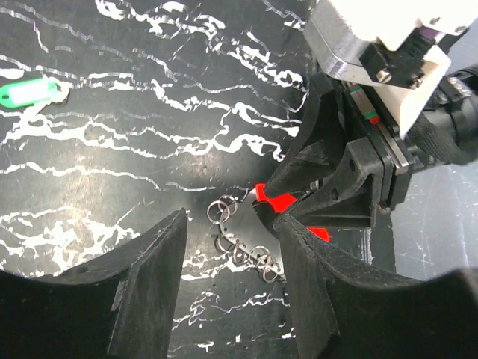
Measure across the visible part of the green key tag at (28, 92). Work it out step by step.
Physical size: about 2.4 cm
Endpoints: (26, 80), (30, 104)
Apparent size = sqrt((30 - 26)^2 + (104 - 80)^2) = 24 px
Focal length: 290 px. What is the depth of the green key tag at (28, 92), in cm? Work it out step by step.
Depth = focal length * physical size / apparent size = 290 * 2.4 / 24 = 29.0 cm
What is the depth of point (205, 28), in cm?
36.4
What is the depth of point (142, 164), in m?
0.301
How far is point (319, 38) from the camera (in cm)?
13.8
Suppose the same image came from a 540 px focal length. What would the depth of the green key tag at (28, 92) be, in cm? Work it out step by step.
Depth = focal length * physical size / apparent size = 540 * 2.4 / 24 = 54.0 cm
